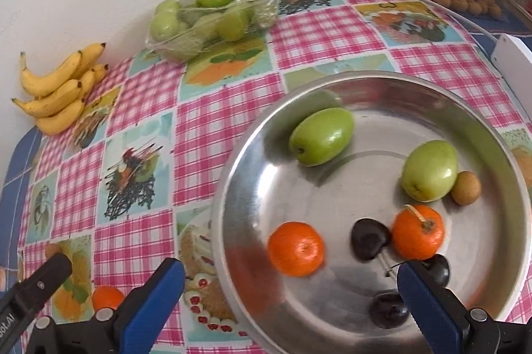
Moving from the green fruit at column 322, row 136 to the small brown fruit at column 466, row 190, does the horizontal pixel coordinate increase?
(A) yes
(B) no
(A) yes
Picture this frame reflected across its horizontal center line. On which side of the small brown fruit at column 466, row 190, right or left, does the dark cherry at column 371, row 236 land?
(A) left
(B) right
(A) left
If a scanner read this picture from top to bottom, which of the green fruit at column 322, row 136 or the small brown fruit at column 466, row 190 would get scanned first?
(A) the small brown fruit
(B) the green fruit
(B) the green fruit
